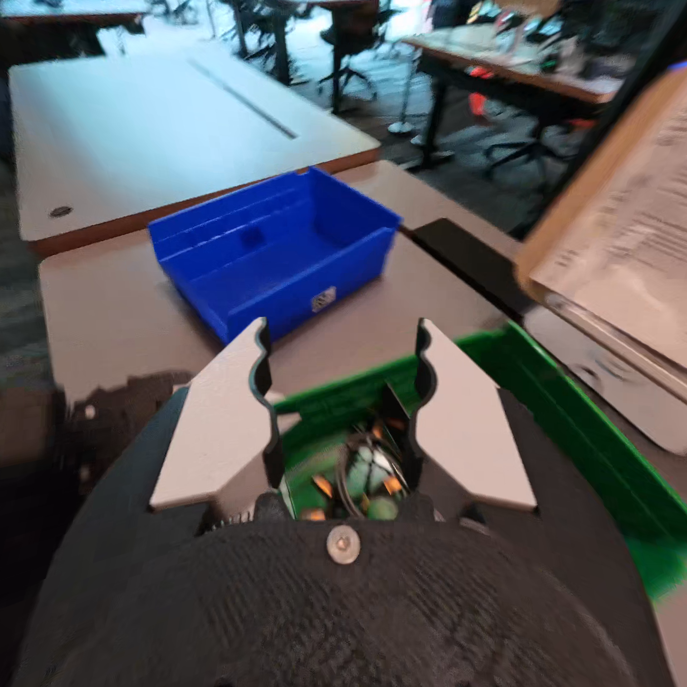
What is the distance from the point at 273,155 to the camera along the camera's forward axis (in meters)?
0.683

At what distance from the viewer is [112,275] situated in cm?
47.0

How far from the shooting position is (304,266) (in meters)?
0.496

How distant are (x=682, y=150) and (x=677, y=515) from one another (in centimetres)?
30.3

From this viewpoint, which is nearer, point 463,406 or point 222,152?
point 463,406

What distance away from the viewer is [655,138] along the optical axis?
0.264 m

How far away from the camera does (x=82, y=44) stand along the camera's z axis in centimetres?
182.4

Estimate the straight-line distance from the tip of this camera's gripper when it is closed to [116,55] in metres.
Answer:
1.781

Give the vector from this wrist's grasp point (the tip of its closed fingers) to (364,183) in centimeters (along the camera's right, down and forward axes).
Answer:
(5.0, -35.8, 51.9)

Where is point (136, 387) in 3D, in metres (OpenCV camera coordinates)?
(-0.159, 0.034, 0.221)

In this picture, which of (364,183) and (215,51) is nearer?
(364,183)

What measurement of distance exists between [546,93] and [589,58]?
0.505ft

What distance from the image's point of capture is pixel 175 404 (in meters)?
0.083

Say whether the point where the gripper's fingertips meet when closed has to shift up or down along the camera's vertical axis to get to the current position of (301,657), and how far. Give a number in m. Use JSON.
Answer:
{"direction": "down", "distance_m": 0.056}

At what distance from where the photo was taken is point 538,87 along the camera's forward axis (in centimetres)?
131.6

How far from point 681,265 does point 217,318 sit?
47.9 centimetres

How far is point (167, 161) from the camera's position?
65.7 cm

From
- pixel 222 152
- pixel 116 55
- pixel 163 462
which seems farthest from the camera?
pixel 116 55

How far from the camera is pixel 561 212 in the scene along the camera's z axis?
319 millimetres

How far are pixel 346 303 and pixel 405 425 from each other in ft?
0.731

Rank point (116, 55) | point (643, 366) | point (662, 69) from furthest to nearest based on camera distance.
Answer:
1. point (116, 55)
2. point (662, 69)
3. point (643, 366)

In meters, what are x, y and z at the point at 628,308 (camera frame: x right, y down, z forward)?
(0.284, -0.034, 0.287)

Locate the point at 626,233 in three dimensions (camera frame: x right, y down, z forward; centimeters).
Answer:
(27.9, -10.8, 28.4)

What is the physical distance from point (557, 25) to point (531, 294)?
2206mm

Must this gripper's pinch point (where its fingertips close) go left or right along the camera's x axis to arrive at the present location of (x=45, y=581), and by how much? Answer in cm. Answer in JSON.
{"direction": "left", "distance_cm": 5.0}

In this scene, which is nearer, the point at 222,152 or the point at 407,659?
the point at 407,659

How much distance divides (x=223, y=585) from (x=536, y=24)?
8.497 feet
